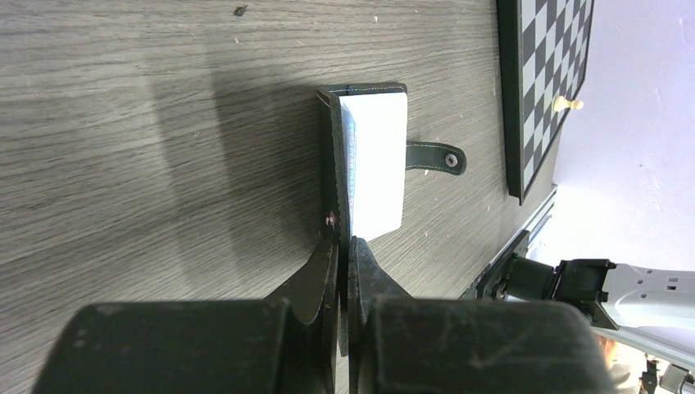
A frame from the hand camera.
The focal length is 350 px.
real distance the surface at 284,43 to the surface at 667,60 ... 682 millimeters.
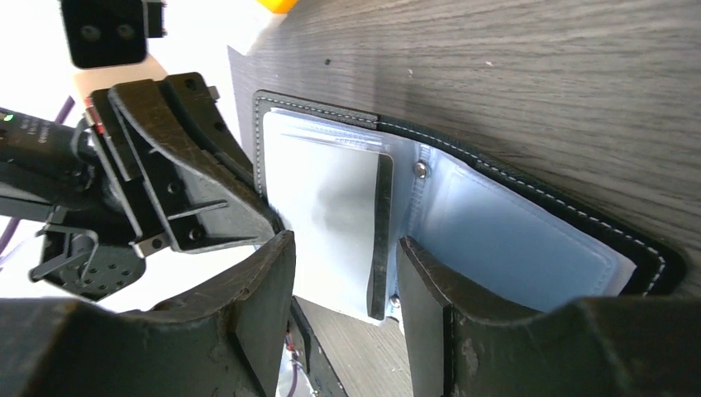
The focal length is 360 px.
real distance the surface at 515,309 to the surface at 88,258 ... 314 millimeters.
